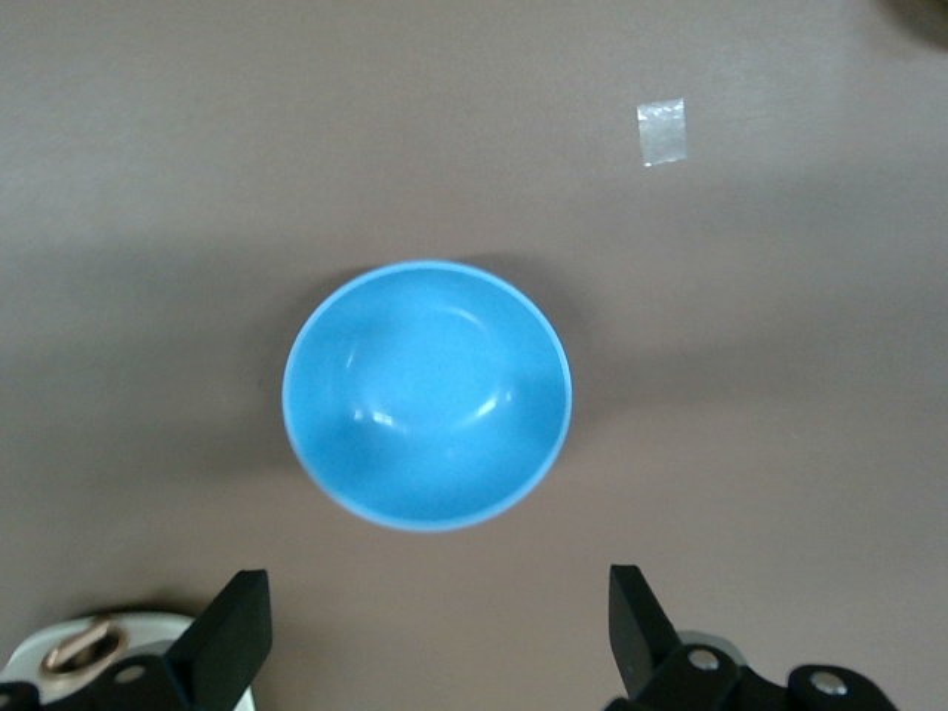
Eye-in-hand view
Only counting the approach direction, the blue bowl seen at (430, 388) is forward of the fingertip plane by 16 cm.
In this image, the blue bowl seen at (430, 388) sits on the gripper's left.
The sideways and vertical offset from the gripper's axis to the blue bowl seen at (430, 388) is 2 cm to the left and 3 cm up.
